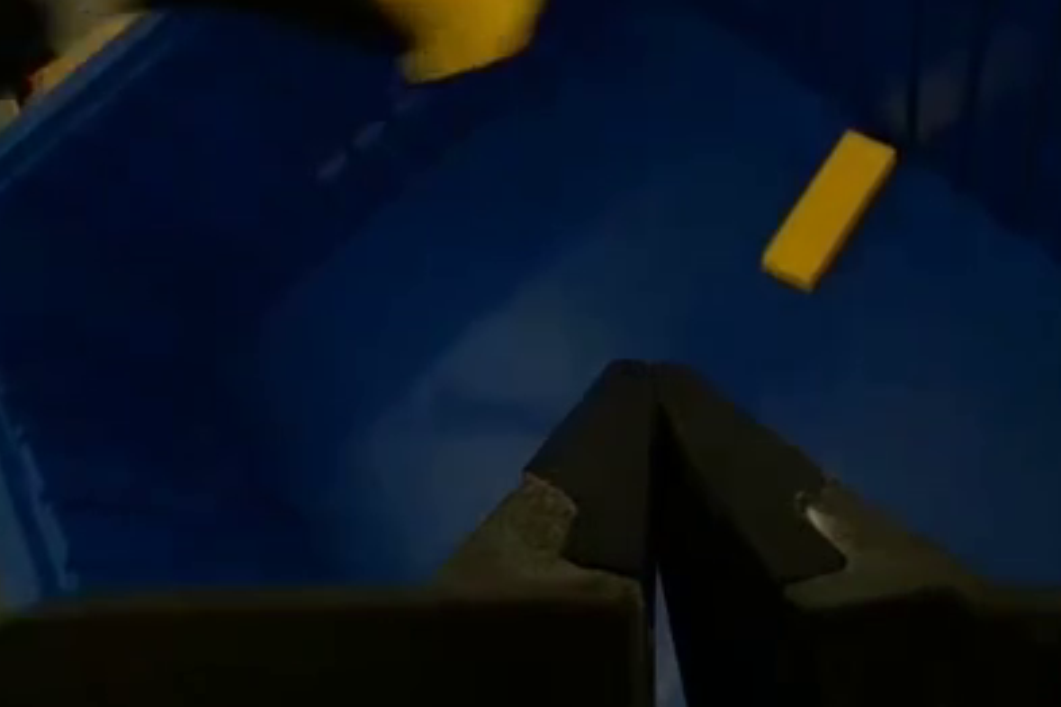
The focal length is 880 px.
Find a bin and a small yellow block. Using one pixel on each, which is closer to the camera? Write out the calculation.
Bin: pixel (282, 276), depth ≈ 55.4 cm
Small yellow block: pixel (811, 238), depth ≈ 46.1 cm
Depths: 46.1 < 55.4
Closer to the camera: small yellow block
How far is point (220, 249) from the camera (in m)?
0.52
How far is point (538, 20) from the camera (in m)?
0.56
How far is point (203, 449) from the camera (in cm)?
47.8
